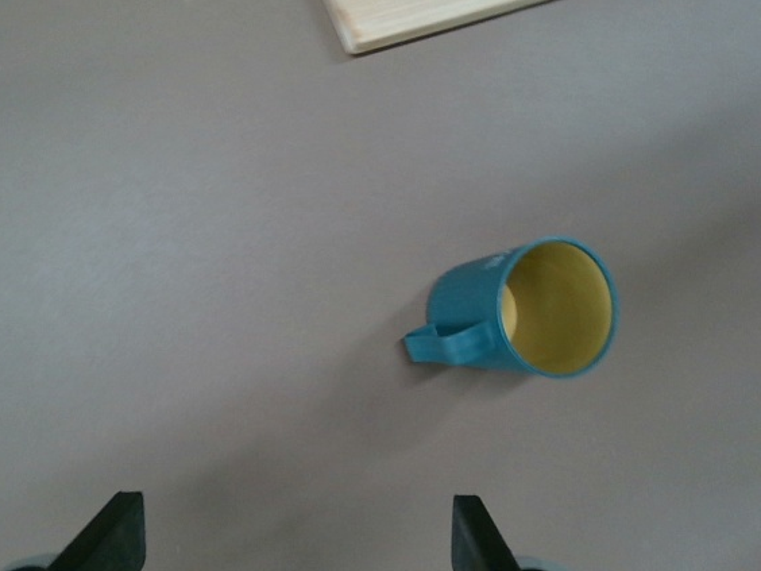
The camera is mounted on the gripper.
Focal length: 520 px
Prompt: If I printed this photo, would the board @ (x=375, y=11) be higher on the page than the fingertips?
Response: yes

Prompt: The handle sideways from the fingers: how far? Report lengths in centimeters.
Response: right: 7.3

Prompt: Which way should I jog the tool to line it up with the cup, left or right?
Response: right

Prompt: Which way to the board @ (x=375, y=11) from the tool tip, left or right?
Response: right

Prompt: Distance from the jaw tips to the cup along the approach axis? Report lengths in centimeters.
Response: 19.0

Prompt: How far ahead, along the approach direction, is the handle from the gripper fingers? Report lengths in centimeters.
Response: 14.1

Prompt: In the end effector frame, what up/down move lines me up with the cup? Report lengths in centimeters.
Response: up: 4.5

